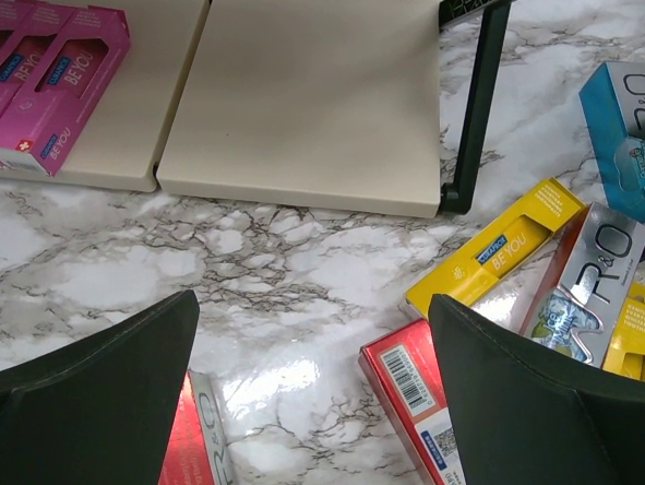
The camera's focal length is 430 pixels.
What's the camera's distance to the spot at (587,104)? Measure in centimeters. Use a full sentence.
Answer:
The distance from the camera to the spot at (587,104) is 40.4 centimeters.
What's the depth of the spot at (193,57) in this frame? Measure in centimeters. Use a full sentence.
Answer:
From the viewpoint of this photo, the spot at (193,57) is 40.8 centimeters away.
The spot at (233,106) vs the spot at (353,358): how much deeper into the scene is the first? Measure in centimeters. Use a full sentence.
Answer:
The distance from the camera to the spot at (233,106) minus the distance to the spot at (353,358) comes out to 5.6 centimeters.
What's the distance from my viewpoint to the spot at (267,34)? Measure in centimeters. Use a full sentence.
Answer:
Looking through the camera, the spot at (267,34) is about 41.1 centimeters away.
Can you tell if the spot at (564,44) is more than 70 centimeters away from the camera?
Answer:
Nope
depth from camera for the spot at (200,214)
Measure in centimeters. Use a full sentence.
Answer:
Looking through the camera, the spot at (200,214) is about 36.5 centimeters away.
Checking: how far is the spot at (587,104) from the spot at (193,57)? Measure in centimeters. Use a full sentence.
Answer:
Measured in 3D, the distance from the spot at (587,104) to the spot at (193,57) is 37.8 centimeters.
